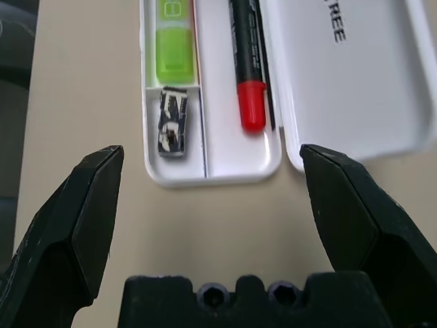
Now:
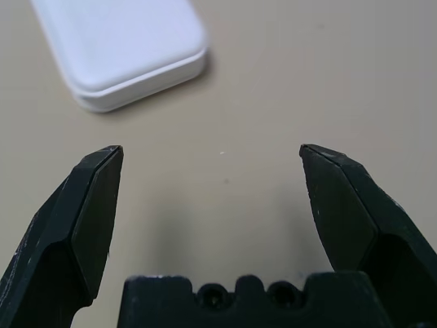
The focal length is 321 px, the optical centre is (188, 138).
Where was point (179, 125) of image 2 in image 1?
[233, 224]
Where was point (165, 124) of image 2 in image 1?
[221, 218]
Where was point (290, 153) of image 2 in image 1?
hidden
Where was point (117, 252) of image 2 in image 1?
hidden
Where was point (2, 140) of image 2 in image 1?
hidden
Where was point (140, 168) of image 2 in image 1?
[184, 253]
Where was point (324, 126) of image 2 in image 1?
hidden
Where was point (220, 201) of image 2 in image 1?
hidden
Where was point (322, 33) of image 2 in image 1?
[409, 174]
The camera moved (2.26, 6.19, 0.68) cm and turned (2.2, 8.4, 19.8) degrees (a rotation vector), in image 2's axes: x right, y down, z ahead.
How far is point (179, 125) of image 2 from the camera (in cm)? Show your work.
Same point in image 1: (233, 224)
Lens distortion: small
Without the rotation = (233, 224) rotated by (-2.2, -8.4, -19.8) degrees = (215, 223)
Shift in y = 223 − 125 = 98 px
Pixels from centre = 223 − 138 = 85 px
Depth = (focal length × move down − pixels from centre × move ahead) / shift = (321 × 6.19 − 85 × 0.68) / 98 = (1986.99 − 57.8) / 98 = 1929.19 / 98 = 19.7 cm
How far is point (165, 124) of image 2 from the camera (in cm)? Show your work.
Same point in image 1: (221, 218)
Lens distortion: small
Without the rotation = (221, 218) rotated by (-2.2, -8.4, -19.8) degrees = (202, 222)
Shift in y = 222 − 124 = 98 px
Pixels from centre = 222 − 138 = 84 px
Depth = (focal length × move down − pixels from centre × move ahead) / shift = (321 × 6.19 − 84 × 0.68) / 98 = (1986.99 − 57.12) / 98 = 1929.87 / 98 = 19.7 cm
